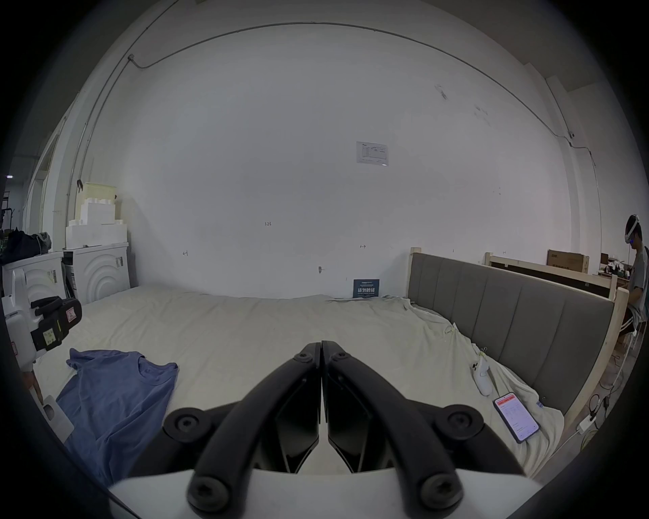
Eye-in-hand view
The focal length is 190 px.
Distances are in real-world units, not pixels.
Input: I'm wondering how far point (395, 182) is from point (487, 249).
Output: 103.5 centimeters
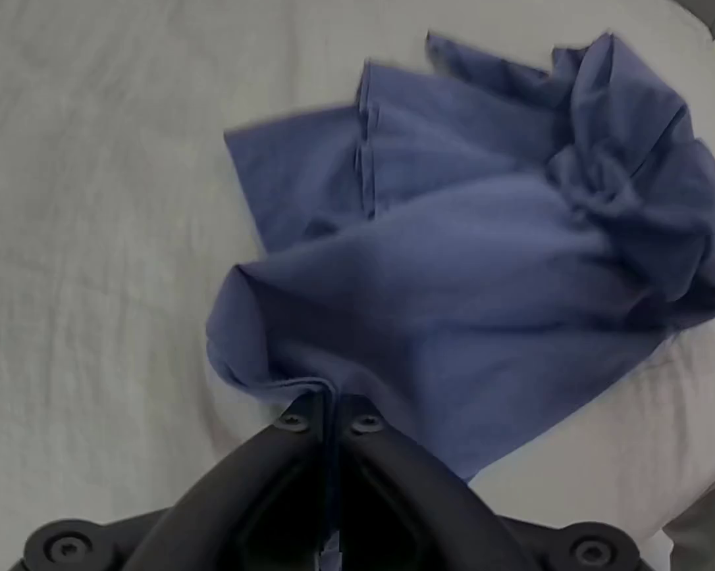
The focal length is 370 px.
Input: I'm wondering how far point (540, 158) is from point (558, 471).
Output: 17.7 centimeters
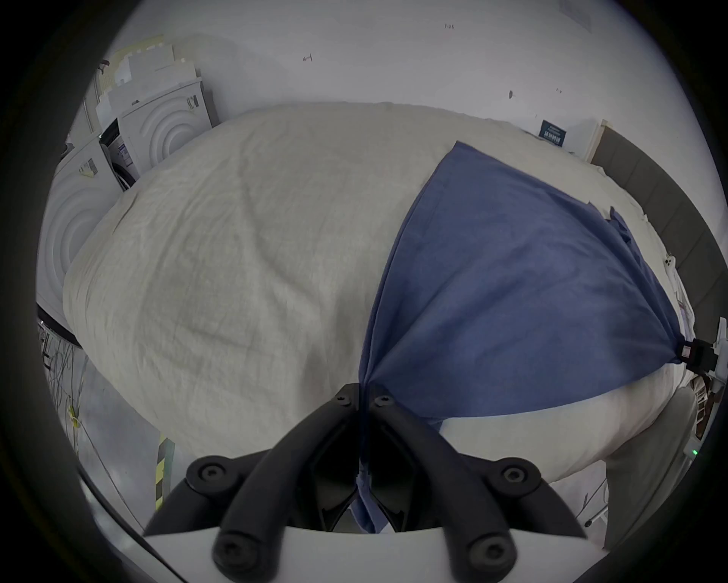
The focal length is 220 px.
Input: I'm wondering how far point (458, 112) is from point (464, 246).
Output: 103.4 centimeters
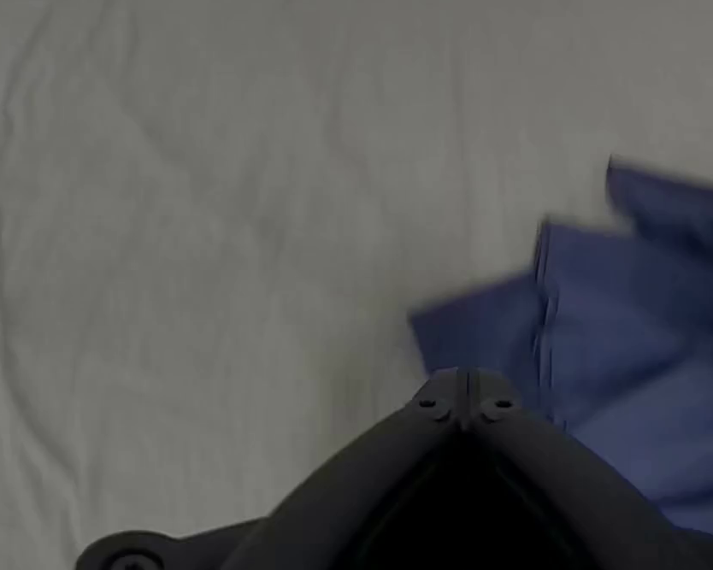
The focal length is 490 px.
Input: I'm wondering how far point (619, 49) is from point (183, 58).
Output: 44.7 centimeters
